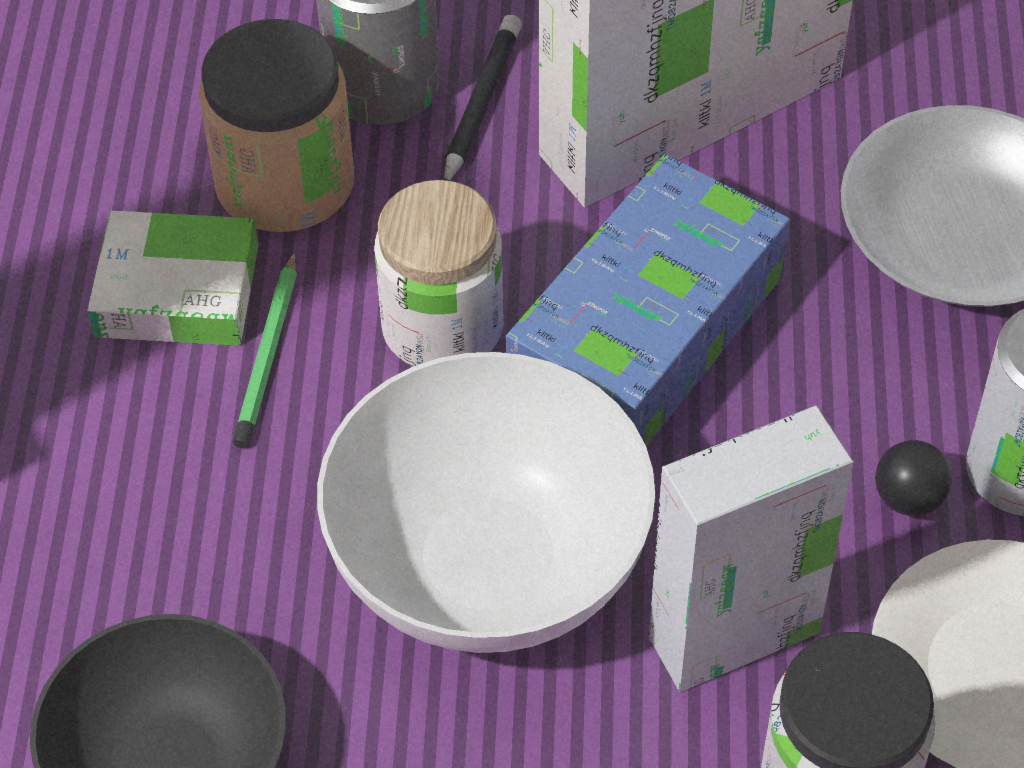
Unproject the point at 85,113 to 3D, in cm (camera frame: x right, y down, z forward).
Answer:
(-27.6, -17.5, 152.6)

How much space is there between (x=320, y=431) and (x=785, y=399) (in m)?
0.274

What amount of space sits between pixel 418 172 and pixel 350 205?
5.0cm

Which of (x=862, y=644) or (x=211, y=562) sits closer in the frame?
(x=862, y=644)

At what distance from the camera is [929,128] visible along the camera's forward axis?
58.32 inches

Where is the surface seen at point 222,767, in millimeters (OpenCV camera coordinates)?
(-154, 203, 1253)

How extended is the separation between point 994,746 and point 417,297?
1.321 feet

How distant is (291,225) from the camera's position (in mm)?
1456

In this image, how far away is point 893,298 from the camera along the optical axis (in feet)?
4.703

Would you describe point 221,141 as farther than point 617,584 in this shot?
Yes

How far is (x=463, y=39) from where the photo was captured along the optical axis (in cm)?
156.0

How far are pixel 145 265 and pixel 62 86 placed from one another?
0.187 metres

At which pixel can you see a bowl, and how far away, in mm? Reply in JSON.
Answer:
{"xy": [486, 500], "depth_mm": 1348}

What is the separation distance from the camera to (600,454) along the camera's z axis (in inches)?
52.23

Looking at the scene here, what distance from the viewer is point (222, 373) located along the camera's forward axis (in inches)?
55.36

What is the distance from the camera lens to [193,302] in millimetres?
1402

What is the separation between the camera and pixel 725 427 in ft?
4.529

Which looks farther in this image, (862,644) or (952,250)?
(952,250)
